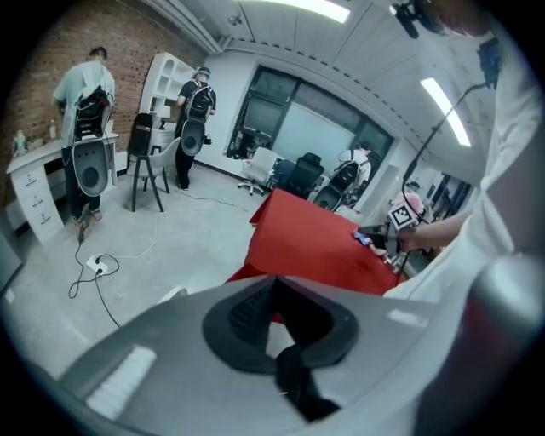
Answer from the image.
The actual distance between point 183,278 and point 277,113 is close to 3.25 meters.
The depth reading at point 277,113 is 2.44 meters.
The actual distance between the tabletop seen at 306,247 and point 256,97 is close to 3.27 meters.
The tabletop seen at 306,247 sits 0.41 meters from the camera.
